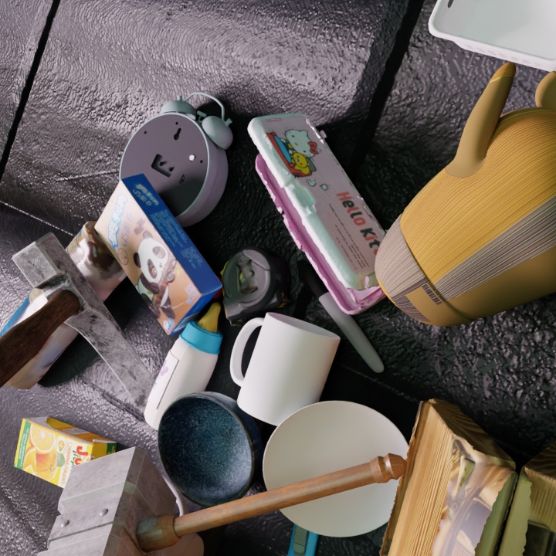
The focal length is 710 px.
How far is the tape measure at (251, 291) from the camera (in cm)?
72.0
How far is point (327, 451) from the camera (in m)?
0.637
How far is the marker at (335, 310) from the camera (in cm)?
68.5
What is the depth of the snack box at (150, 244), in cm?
74.7
